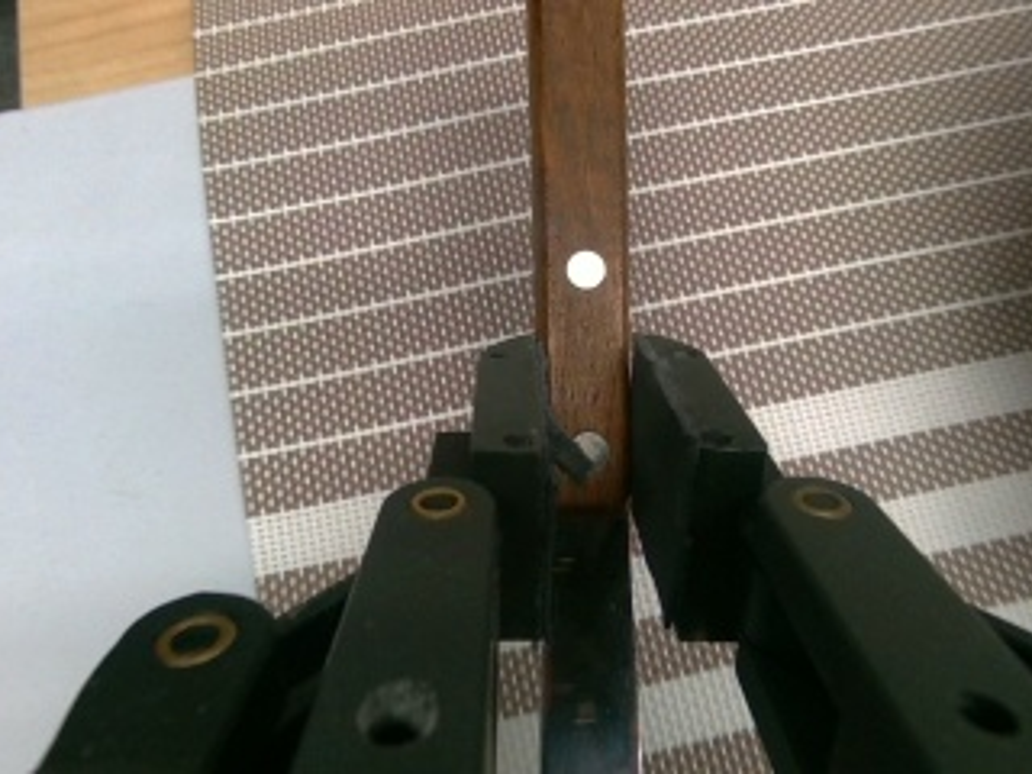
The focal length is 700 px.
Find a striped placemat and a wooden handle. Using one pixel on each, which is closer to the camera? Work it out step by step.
Striped placemat: at (849, 256), depth ≈ 14.4 cm
Wooden handle: at (588, 385), depth ≈ 9.3 cm
Depths: 9.3 < 14.4
Answer: wooden handle
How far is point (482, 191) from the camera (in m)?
0.150
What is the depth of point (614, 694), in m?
0.089
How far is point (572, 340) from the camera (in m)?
0.094
